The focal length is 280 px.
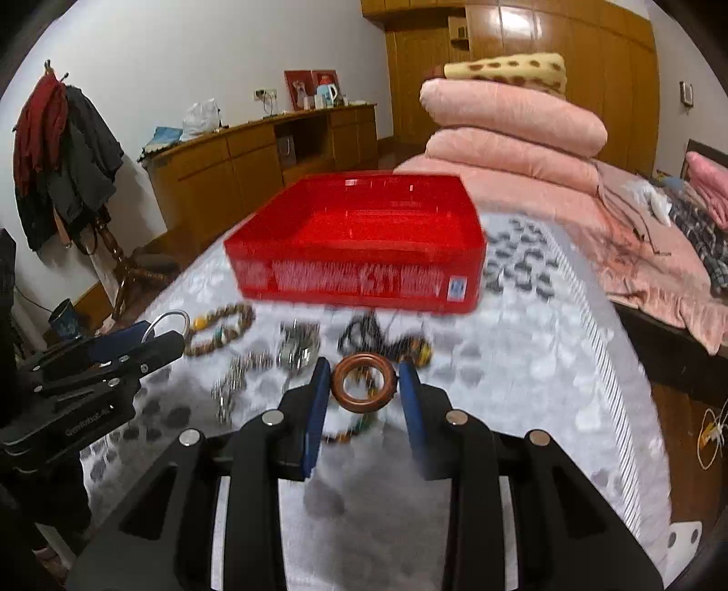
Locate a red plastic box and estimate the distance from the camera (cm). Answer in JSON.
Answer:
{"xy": [364, 246], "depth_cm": 21.9}

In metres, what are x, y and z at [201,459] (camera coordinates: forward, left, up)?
(0.058, 0.046, -0.045)

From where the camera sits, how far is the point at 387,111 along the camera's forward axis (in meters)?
3.33

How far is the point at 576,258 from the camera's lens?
0.30 meters

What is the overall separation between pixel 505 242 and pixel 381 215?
0.19 meters

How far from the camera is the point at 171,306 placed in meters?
0.29

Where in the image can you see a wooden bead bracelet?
(223, 332)

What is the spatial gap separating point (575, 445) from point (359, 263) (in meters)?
0.22

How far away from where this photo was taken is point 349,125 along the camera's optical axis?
217.3 cm

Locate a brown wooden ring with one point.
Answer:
(364, 408)

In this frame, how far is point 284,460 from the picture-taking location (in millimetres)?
65

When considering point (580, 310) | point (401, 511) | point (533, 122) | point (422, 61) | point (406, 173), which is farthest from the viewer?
point (422, 61)

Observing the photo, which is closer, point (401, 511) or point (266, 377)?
point (401, 511)

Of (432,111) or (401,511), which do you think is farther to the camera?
(432,111)

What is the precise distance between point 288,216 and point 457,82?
800mm

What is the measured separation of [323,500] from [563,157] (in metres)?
1.01

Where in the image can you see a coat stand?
(112, 244)

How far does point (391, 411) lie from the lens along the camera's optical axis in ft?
0.59

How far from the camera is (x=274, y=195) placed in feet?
5.82

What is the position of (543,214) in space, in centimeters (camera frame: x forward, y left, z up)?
(60.4, -47.1, 22.2)

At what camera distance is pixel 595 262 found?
22.41 inches
